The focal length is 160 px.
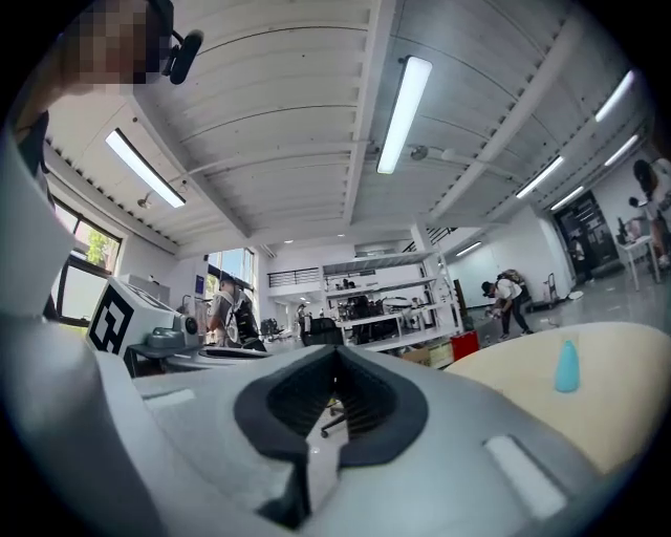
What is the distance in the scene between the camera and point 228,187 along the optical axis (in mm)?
1776

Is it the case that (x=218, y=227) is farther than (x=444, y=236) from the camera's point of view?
No

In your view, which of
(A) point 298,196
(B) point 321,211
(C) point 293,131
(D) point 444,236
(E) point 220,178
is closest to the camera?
(C) point 293,131

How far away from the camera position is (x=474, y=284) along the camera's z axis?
4.32 metres

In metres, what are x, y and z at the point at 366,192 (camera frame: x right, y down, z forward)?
(0.469, -1.230, 2.371)

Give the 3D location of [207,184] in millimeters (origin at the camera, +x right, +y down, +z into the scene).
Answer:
(-1662, -1085, 1535)

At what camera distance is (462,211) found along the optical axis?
295.3 cm

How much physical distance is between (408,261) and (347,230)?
126.2 centimetres

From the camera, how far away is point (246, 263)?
554.1 centimetres

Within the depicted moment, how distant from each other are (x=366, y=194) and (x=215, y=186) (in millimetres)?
2249

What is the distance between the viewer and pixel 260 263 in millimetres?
5769

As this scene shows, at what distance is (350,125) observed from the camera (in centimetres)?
132.7

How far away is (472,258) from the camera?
4317 mm

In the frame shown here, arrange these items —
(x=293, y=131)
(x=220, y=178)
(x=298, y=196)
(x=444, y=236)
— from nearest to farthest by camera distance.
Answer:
(x=293, y=131) < (x=220, y=178) < (x=298, y=196) < (x=444, y=236)

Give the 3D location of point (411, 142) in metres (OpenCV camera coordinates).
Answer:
(0.906, -1.550, 1.517)

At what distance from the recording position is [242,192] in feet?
6.39

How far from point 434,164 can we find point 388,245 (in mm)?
3705

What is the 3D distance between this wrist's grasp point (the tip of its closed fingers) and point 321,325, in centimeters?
179.2

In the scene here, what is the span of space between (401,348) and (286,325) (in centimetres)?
488.5

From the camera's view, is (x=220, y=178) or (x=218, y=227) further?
(x=218, y=227)

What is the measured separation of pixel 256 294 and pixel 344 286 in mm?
4468

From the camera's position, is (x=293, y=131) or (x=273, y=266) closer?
(x=293, y=131)

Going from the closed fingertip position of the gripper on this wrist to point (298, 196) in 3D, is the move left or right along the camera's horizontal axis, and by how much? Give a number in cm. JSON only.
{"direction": "left", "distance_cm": 59.2}

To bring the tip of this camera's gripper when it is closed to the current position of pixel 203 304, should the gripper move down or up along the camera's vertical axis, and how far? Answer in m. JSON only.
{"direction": "down", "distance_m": 0.804}

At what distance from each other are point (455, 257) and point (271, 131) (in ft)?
20.27

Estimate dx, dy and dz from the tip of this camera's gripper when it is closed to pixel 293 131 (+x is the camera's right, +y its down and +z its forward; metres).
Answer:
(-0.454, -1.487, 1.204)

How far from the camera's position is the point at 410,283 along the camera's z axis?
2401 mm
